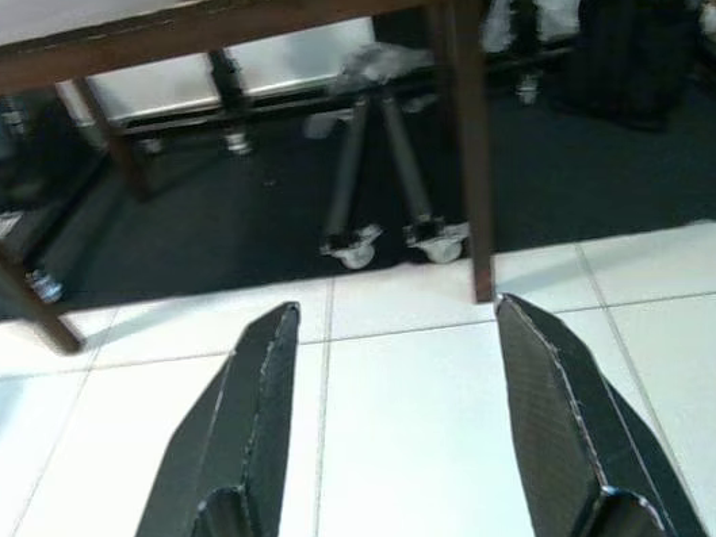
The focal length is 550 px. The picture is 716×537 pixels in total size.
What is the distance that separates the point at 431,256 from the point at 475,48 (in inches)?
20.06

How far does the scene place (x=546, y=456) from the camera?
8.7 centimetres

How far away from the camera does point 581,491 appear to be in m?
0.07

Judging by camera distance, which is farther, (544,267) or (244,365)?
(544,267)

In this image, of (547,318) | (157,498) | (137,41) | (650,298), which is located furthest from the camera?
(650,298)

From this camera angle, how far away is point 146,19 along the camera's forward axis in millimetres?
724

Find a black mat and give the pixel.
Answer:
[252, 219]

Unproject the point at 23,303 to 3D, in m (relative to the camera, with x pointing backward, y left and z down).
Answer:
(-1.104, 0.675, 0.071)

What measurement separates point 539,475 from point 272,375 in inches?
1.83

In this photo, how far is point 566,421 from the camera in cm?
8.0

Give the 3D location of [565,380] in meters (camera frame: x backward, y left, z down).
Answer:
(-0.083, -0.031, 0.017)

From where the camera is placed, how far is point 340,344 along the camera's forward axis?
1102 mm

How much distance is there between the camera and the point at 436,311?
1.11 m

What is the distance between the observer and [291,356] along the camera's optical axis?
0.11 m

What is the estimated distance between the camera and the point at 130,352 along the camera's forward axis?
3.939ft

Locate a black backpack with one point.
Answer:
(624, 38)

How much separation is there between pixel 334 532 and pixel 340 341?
0.36 metres

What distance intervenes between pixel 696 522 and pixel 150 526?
64 millimetres

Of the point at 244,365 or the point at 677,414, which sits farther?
the point at 677,414
